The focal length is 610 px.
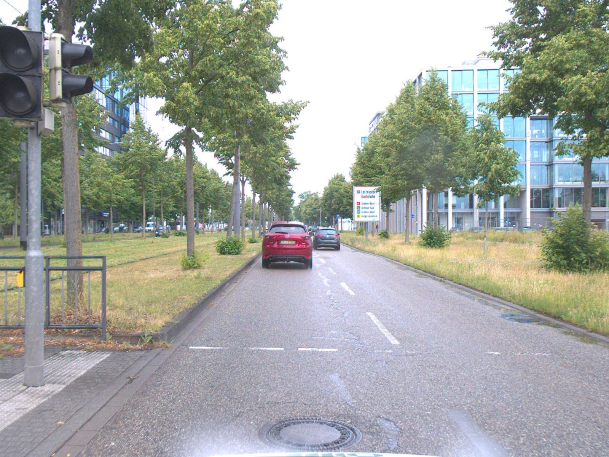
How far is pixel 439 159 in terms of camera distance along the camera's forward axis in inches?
1423

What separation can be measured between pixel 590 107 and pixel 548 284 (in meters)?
6.87

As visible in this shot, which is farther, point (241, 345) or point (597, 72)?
point (597, 72)

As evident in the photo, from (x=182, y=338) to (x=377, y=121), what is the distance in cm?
5253

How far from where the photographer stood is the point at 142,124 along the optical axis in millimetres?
57495

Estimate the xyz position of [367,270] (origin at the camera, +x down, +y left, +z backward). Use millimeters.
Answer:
(1389, -2212, -21563)

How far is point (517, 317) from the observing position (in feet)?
35.6

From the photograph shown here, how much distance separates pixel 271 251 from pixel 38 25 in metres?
15.8

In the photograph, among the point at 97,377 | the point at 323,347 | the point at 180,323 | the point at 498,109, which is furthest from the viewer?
the point at 498,109

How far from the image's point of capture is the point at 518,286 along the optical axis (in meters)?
13.9

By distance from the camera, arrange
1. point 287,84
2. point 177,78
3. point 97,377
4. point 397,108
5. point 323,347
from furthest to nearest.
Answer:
point 397,108 > point 287,84 > point 177,78 > point 323,347 > point 97,377

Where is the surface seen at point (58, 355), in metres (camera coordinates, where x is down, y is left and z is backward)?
(1.37, 2.77, -6.93)

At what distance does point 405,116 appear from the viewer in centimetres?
3841

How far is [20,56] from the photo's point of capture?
17.5ft

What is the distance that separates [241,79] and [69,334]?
10157 millimetres

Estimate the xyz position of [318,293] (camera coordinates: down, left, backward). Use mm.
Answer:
(1448, -325, -14313)

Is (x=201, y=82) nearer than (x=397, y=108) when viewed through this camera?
Yes

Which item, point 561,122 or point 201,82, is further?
point 561,122

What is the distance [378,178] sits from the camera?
2190 inches

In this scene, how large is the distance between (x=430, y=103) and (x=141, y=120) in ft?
99.9

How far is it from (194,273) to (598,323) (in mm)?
9981

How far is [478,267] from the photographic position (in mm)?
19177

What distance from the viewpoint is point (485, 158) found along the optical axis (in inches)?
1077
